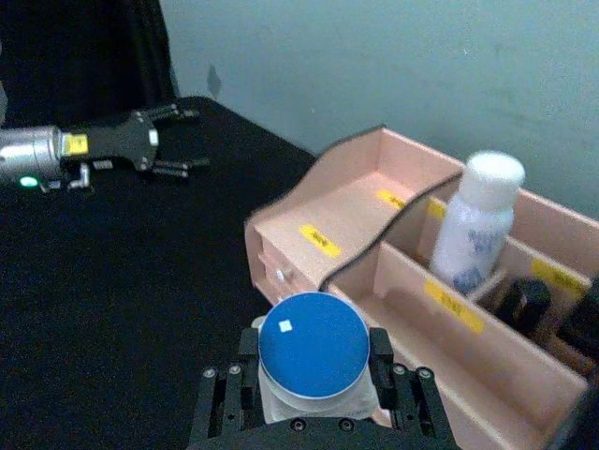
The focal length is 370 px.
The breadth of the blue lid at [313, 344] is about 4.5 cm.
